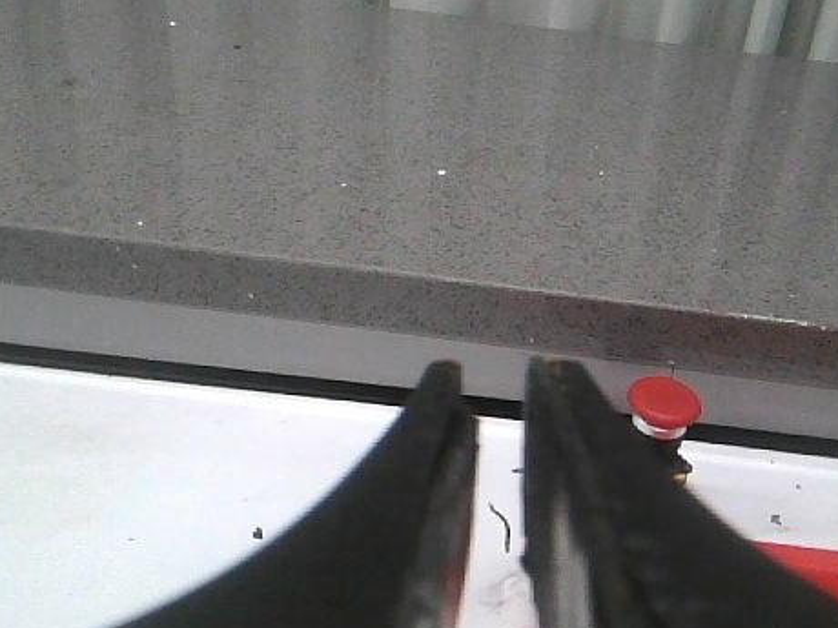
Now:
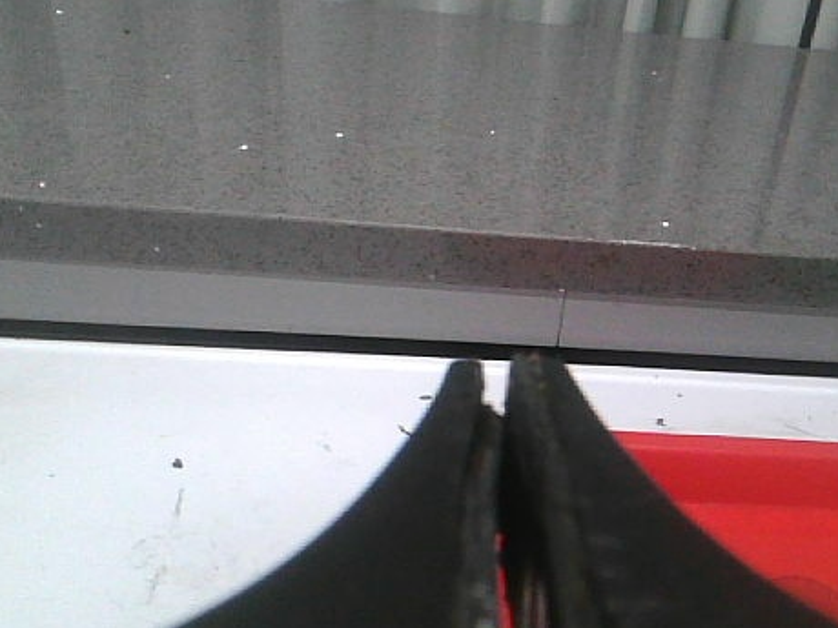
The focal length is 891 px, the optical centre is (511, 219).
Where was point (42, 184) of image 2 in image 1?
[141, 223]
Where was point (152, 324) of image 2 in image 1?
[241, 369]
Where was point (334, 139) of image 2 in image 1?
[436, 177]
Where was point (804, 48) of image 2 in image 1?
out of view
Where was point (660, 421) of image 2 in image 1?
[775, 518]
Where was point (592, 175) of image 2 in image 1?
[709, 229]
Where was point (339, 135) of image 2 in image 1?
[441, 173]
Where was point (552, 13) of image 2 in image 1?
[670, 30]
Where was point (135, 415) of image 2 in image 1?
[218, 473]
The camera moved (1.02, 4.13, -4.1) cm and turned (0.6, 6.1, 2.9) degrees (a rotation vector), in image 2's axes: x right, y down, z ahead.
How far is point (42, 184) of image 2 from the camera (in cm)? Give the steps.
Match in image 1: (141, 223)
Lens distortion: small
With the camera's turn undone = (141, 223) rotated by (-0.6, -6.1, -2.9) degrees = (25, 255)
Parallax in y = 255 − 184 = 71 px
Pixels from centre = 255 − 219 = 36 px
Depth = (focal length × move down − pixels from centre × move ahead) ÷ parallax = (891 × 4.13 − 36 × (-4.1)) ÷ 71 = (3679.83 − (-147.6)) ÷ 71 = 3827.43 ÷ 71 = 53.9 cm
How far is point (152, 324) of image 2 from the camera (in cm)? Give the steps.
Match in image 1: (241, 369)
Lens distortion: small
With the camera's turn undone = (241, 369) rotated by (-0.6, -6.1, -2.9) degrees = (142, 401)
Parallax in y = 401 − 324 = 77 px
Pixels from centre = 401 − 219 = 182 px
Depth = (focal length × move down − pixels from centre × move ahead) ÷ parallax = (891 × 4.13 − 182 × (-4.1)) ÷ 77 = (3679.83 − (-746.2)) ÷ 77 = 4426.03 ÷ 77 = 57.5 cm
